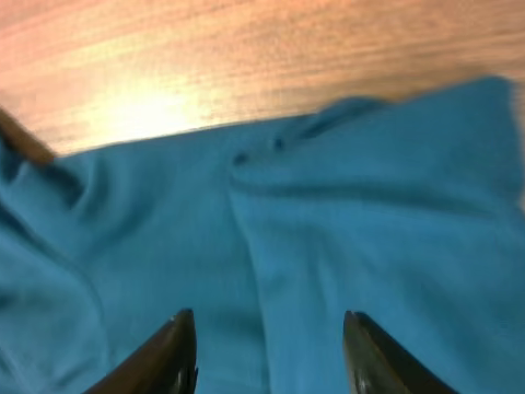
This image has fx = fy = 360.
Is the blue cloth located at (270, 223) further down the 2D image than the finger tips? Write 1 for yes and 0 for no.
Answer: 0
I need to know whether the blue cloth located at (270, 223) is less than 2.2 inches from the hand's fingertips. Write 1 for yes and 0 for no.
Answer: 0
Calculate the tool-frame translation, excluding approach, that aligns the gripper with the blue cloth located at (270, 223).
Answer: 0.2 inches to the left; 1.1 inches down
